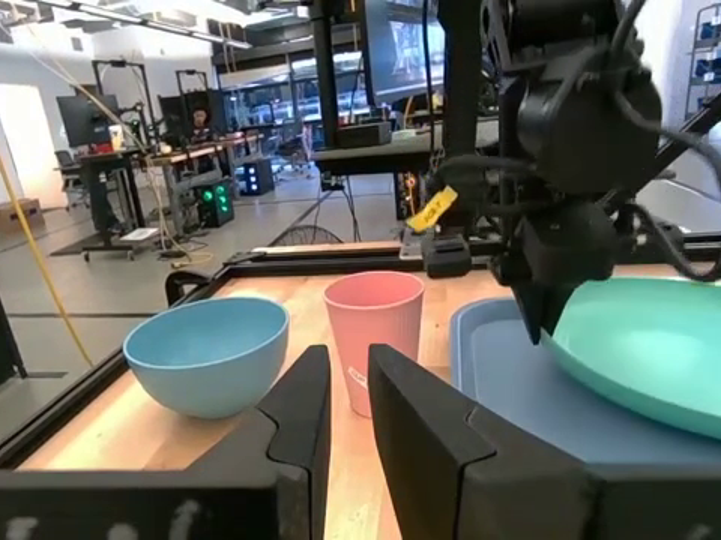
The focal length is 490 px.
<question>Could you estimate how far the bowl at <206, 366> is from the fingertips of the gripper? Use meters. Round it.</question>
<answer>0.30 meters</answer>
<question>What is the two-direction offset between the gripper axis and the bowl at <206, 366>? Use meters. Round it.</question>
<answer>0.09 meters to the left and 0.15 meters down</answer>
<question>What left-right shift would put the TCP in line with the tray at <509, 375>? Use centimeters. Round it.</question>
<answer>19 centimeters to the right</answer>
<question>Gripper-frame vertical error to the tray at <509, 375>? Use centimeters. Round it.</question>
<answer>19 centimeters down</answer>
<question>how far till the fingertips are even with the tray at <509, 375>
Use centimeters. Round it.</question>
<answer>29 centimeters</answer>
